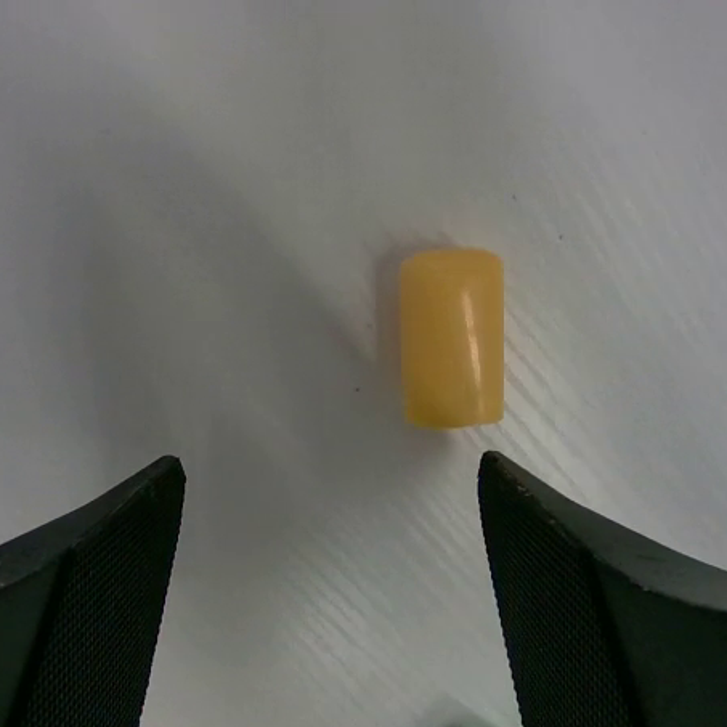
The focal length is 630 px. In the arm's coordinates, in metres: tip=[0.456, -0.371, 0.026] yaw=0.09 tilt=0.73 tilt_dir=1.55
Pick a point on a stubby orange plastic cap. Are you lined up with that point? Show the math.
Stubby orange plastic cap: pixel (450, 288)
Spot straight below the gripper: (323, 457)
Offset right in the picture ~ 0.026 m
Offset up in the picture ~ 0.042 m
Picture right, in the arm's axes = (cos(yaw), sin(yaw)) = (cos(0.09), sin(0.09)) = (0.996, 0.090)
Picture up, in the arm's axes = (-sin(yaw), cos(yaw)) = (-0.090, 0.996)
Move = offset right * picture right + offset up * picture up = 0.026 * (0.996, 0.090) + 0.042 * (-0.090, 0.996) = (0.022, 0.044) m
Goal = tip + move = (0.456, -0.371) + (0.022, 0.044) = (0.478, -0.327) m
Length of the move = sqrt(0.022**2 + 0.044**2) = 0.049 m
Lined up (within 0.02 m)? 0.049 >= 0.02, so no
